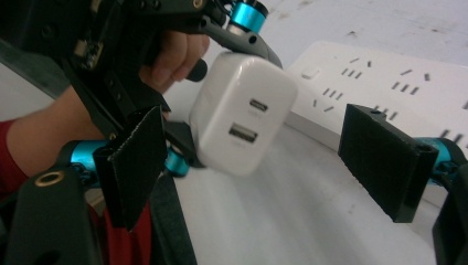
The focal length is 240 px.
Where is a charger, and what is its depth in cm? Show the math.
Position in the image: (247, 94)
Opposite edges: (211, 167), (264, 60)
Span in the image = sqrt((264 - 211)^2 + (167 - 60)^2) = 119 px
Physical span: about 5.0 cm
Distance from the camera = focal length * physical span / span in the image = 240 * 5.0 / 119 = 10.1 cm
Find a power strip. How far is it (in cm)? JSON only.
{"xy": [415, 87], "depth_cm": 16.7}
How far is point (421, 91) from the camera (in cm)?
16.3
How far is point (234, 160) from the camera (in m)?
0.108
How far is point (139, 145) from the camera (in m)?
0.085
